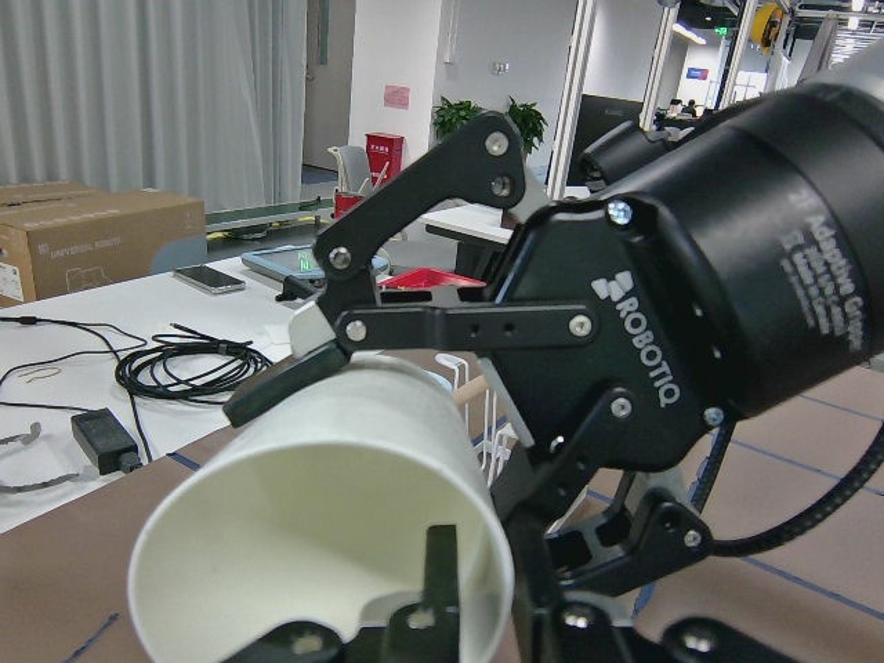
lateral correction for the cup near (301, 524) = left
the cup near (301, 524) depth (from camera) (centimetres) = 18.7
